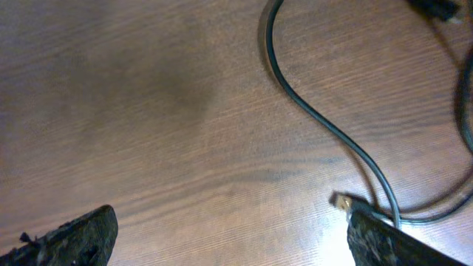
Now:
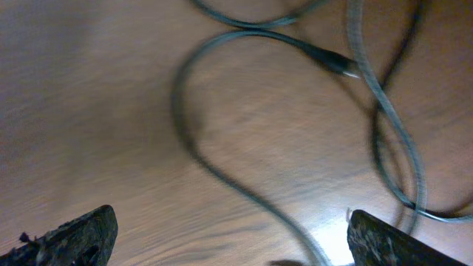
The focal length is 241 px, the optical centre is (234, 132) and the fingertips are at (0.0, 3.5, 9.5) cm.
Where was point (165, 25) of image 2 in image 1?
out of view
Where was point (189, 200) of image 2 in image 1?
[268, 126]
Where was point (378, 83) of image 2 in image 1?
out of view
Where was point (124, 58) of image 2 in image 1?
out of view
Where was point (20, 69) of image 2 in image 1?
out of view
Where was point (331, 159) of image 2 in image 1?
[410, 108]
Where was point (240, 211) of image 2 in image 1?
[315, 143]
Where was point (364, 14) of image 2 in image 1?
out of view
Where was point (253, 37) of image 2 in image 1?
out of view
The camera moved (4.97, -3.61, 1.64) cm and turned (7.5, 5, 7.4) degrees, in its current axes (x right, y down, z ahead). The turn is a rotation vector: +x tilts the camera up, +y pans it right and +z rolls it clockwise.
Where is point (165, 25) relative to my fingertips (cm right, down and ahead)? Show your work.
Same point in image 1: out of view, so can't triangulate
Depth by eye ≈ 21.8 cm
Right of the camera = (x - centre x) × depth / focal length = (165 - 234) × 21.8 / 241 = -6.2 cm
Down from the camera = (y - centre y) × depth / focal length = (25 - 132) × 21.8 / 241 = -9.7 cm
Offset = (right, down, depth) - fingertips = (-6.2, -9.7, 21.8) - (0.0, 3.5, 9.5) = (-6.2, -13.2, 12.3) cm
Between the fingers? no
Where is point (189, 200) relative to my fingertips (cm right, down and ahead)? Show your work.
Same point in image 1: (268, 126)
Lens distortion: small
Corrected for the turn = (268, 126) rotated by (-7.5, -5, -7.4) degrees = (248, 155)
Parallax in x = 248 - 189 = 59 px
Pixels from centre = 248 - 234 = 14 px
Depth = (focal length × move right - pixels from centre × move ahead) / parallax = (241 × 4.97 - 14 × 1.64) / 59 = (1197.77 - 22.96) / 59 = 1174.81 / 59 = 19.9 cm
Right of the camera = (x - centre x) × depth / focal length = (189 - 234) × 19.9 / 241 = -3.7 cm
Down from the camera = (y - centre y) × depth / focal length = (200 - 132) × 19.9 / 241 = 5.6 cm
Offset = (right, down, depth) - fingertips = (-3.7, 5.6, 19.9) - (0.0, 3.5, 9.5) = (-3.7, 2.1, 10.4) cm
Between the fingers? no
